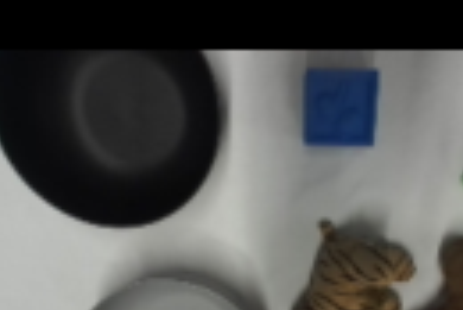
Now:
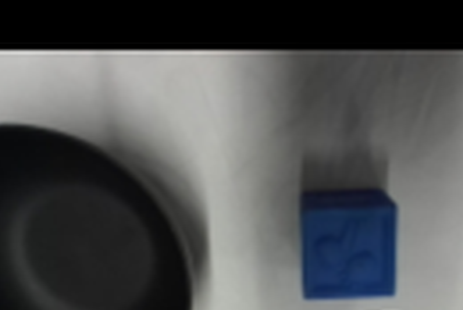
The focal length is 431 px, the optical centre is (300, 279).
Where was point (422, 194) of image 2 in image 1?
[399, 80]
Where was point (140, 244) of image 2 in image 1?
[175, 108]
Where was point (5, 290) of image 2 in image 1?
[64, 138]
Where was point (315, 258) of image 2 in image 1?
[315, 110]
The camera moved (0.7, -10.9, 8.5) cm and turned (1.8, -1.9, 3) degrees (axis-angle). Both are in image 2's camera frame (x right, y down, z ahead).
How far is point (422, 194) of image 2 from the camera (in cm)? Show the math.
Same point in image 1: (399, 80)
Lens distortion: small
Without the rotation = (399, 80) rotated by (-1.8, 1.9, -3) degrees = (402, 90)
Shift in y = 90 - 194 = -104 px
Pixels from centre = 90 - 279 = -189 px
Depth = (focal length * move down - pixels from centre * move ahead) / shift = (431 * (-10.9) - (-189) * 8.5) / (-104) = (-4697.9 - (-1606.5)) / (-104) = -3091.4 / (-104) = 29.7 cm
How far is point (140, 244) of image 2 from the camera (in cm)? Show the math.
Same point in image 1: (175, 108)
Lens distortion: small
Without the rotation = (175, 108) rotated by (-1.8, 1.9, -3) degrees = (183, 131)
Shift in y = 131 - 244 = -113 px
Pixels from centre = 131 - 279 = -148 px
Depth = (focal length * move down - pixels from centre * move ahead) / shift = (431 * (-10.9) - (-148) * 8.5) / (-113) = (-4697.9 - (-1258)) / (-113) = -3439.9 / (-113) = 30.4 cm
